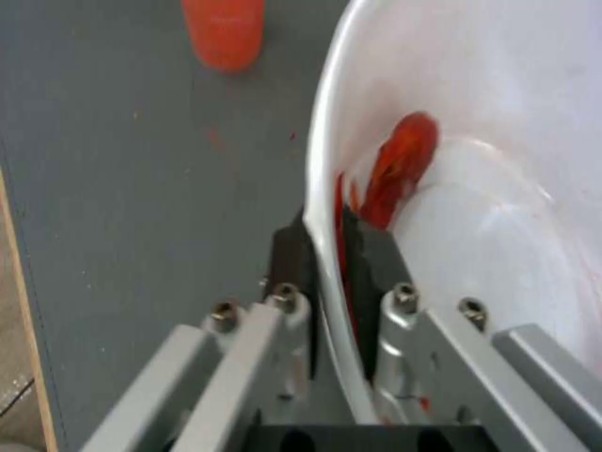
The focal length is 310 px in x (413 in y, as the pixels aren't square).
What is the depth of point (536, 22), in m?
0.157
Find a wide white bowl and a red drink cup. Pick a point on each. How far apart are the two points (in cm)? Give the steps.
Wide white bowl: pixel (477, 189), depth ≈ 18.7 cm
Red drink cup: pixel (223, 25), depth ≈ 20.2 cm
Offset in the image plane ≈ 18.2 cm
Depth offset = 20.2 − 18.7 = 1.5 cm
Total distance = √(offset in the image plane² + depth offset²) = √(18.2² + 1.5²) = 18.3 cm
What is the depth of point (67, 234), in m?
0.172
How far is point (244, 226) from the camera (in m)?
0.185
